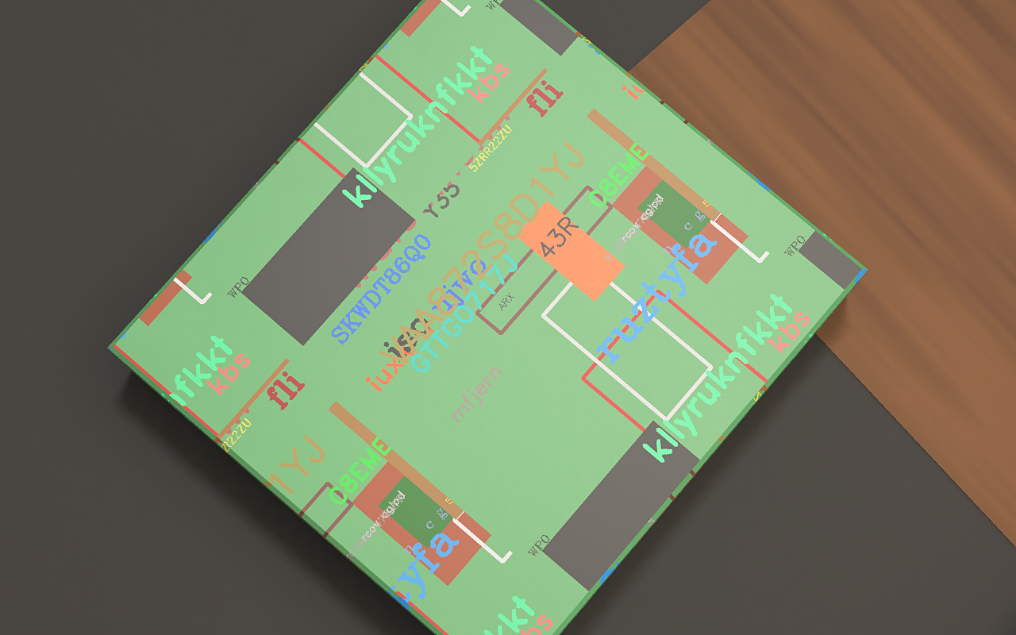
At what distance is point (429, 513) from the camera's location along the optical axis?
35.9cm

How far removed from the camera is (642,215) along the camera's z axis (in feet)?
1.207

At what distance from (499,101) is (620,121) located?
0.021 metres

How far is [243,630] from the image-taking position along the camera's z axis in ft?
1.246

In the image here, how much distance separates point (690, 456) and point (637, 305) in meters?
0.026

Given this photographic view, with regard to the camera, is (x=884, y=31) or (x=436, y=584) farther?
(x=884, y=31)

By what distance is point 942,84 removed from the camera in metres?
0.397

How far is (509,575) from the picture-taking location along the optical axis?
357mm

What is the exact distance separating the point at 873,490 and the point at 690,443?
4.2 cm

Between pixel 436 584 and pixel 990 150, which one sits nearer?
pixel 436 584

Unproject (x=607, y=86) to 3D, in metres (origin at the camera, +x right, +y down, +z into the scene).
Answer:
(0.017, -0.039, 0.372)

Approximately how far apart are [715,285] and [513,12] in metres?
0.058

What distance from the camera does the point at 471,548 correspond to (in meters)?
0.358

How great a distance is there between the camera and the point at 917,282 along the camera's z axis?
39.1 cm

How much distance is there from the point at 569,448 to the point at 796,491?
0.155 feet

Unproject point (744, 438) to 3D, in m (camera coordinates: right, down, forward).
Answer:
(0.041, 0.021, 0.386)

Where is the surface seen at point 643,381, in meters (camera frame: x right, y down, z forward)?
(0.022, 0.010, 0.363)

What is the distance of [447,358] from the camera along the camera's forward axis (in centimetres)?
36.4

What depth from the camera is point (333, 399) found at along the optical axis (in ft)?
1.189

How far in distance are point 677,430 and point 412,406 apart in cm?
4.3
